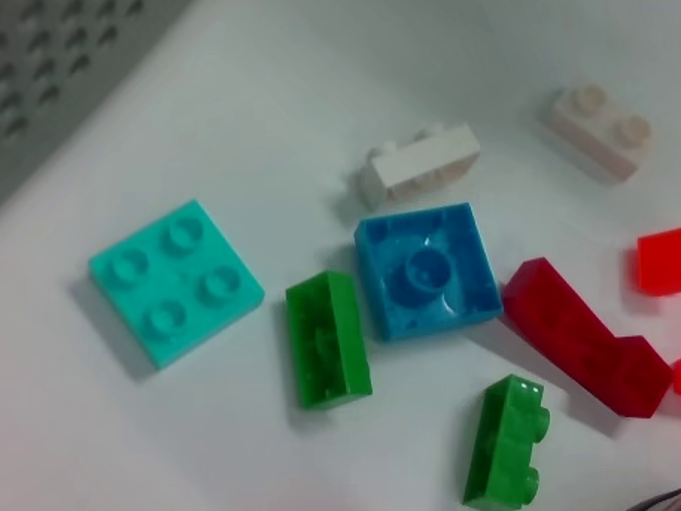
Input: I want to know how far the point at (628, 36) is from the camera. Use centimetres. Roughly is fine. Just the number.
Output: 29
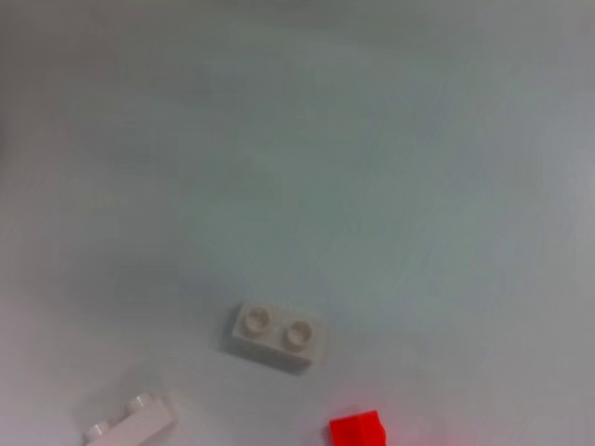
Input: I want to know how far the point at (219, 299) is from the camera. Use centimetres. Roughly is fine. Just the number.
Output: 22
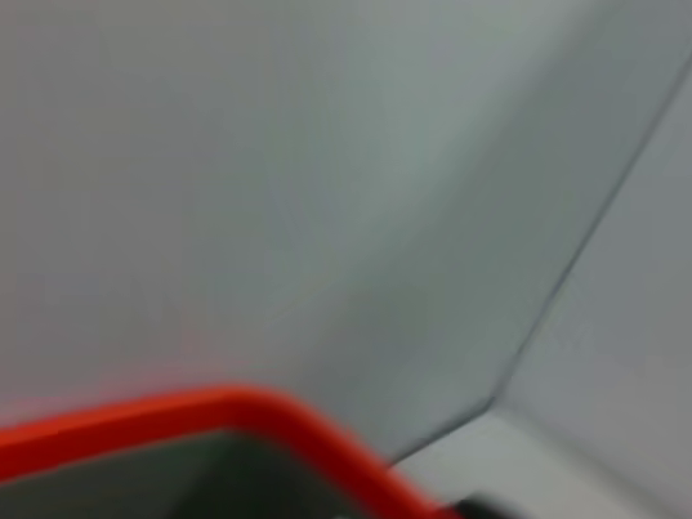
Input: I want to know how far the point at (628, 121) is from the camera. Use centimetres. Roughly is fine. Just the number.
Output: 70
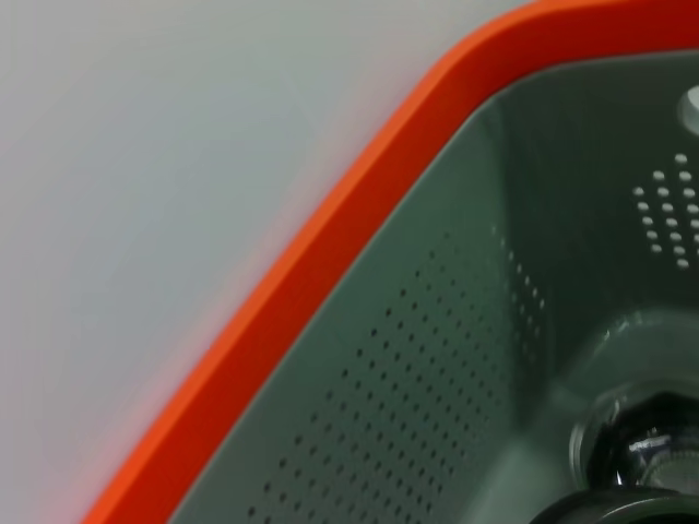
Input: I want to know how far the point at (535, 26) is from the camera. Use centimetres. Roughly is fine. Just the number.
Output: 24
